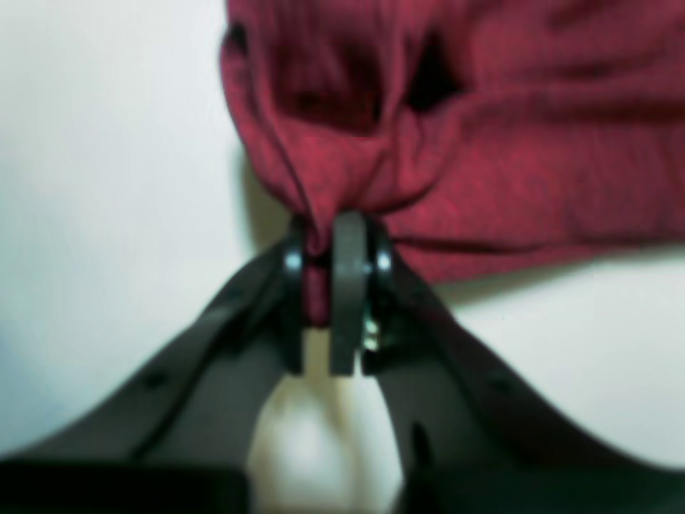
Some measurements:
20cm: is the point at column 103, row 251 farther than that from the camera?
No.
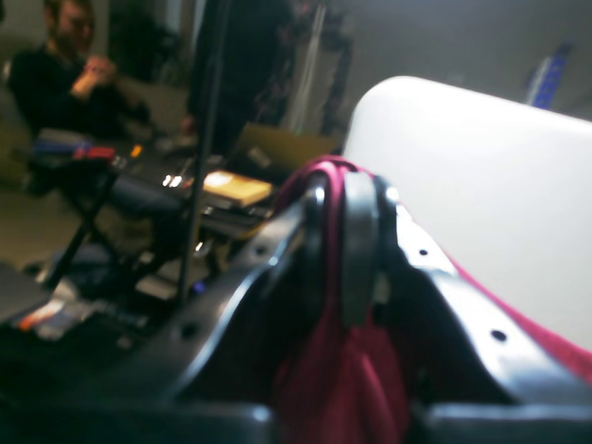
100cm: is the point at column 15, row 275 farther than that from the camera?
No.
